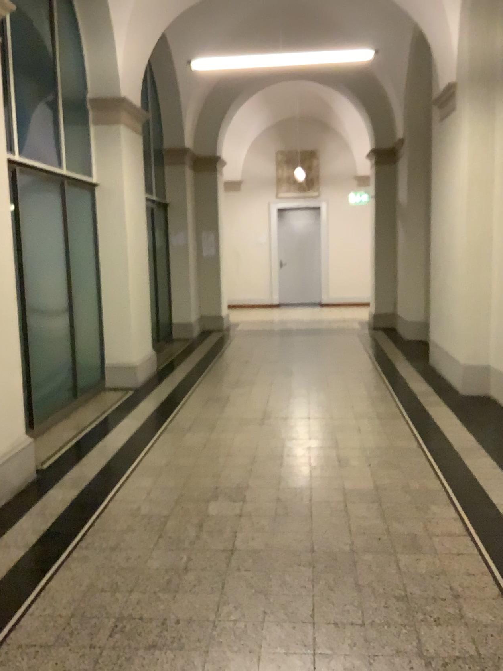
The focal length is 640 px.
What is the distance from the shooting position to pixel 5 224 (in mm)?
3841

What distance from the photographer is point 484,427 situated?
4.92 metres

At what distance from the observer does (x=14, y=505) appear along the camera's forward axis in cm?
383

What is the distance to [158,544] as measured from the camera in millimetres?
3303

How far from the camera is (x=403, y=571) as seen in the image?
2981 mm

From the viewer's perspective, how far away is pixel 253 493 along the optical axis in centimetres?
393

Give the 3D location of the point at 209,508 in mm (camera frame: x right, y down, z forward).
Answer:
(-245, 999, 3731)

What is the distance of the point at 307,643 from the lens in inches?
97.5

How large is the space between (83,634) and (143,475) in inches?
68.3

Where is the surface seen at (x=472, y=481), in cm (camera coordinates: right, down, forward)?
(137, 91, 400)

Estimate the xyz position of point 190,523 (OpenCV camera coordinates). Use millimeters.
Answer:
(-331, 1029, 3539)

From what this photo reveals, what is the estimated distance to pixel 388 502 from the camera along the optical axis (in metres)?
3.75

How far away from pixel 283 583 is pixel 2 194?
2708 mm

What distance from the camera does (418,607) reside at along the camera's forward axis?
269cm

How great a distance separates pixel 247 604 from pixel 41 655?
83 centimetres
